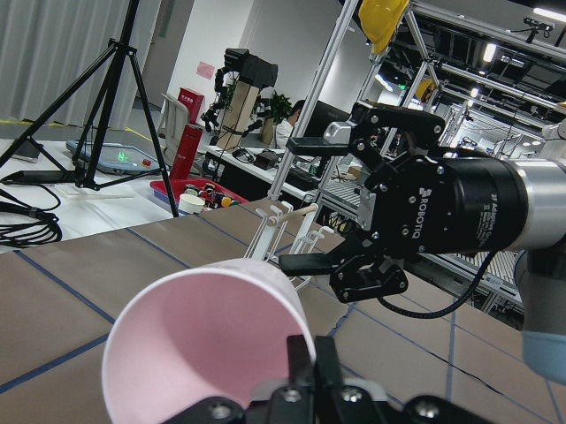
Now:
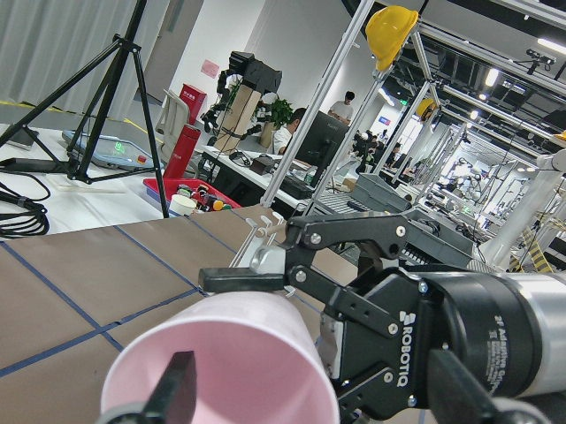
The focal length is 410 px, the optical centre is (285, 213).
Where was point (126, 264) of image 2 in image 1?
[142, 264]
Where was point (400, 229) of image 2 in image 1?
moved
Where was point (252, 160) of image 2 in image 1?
[255, 156]
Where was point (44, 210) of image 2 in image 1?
[56, 219]
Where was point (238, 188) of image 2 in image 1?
[243, 186]
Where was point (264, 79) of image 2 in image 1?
[261, 73]
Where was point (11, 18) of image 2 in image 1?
[5, 37]
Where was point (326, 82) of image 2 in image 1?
[324, 69]
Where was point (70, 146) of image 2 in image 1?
[75, 155]
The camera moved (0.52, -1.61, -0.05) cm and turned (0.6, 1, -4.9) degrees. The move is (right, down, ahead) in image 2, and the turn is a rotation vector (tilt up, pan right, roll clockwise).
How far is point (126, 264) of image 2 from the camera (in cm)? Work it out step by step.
Match in image 1: (142, 264)
Lens distortion: small
With the camera's turn undone = (142, 264) rotated by (-0.6, -1, 4.9) degrees = (130, 256)
Parallax in y = 256 - 264 = -8 px, too small to triangulate
Estimated depth ≈ 77.1 cm
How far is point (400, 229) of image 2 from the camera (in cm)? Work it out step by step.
Match in image 1: it moved, so can't triangulate
Estimated depth ≈ 21.7 cm
